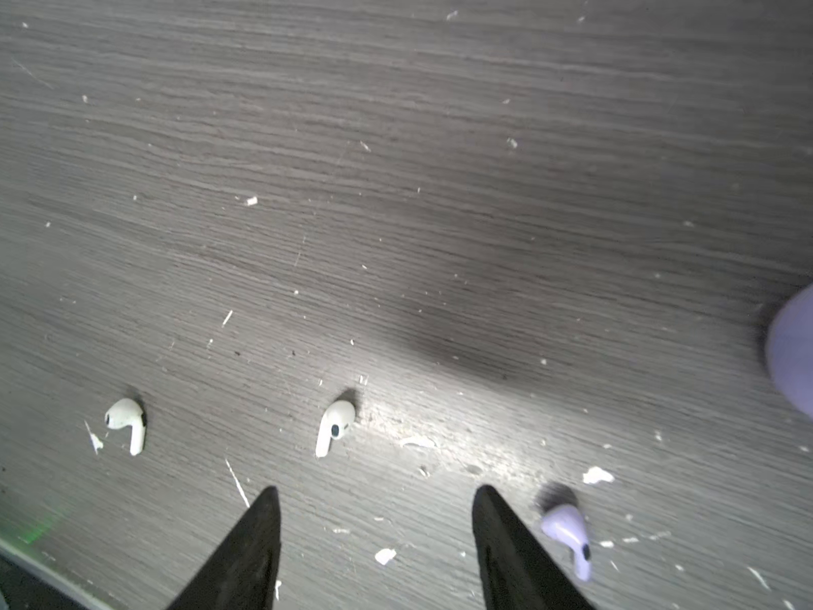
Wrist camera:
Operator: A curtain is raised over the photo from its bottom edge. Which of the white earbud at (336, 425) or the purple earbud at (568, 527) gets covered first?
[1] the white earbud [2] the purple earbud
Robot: [2] the purple earbud
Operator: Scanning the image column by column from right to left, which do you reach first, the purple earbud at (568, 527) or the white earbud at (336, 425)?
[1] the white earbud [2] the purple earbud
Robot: [2] the purple earbud
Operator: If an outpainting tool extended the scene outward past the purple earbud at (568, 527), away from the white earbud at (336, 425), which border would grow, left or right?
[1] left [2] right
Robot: [2] right
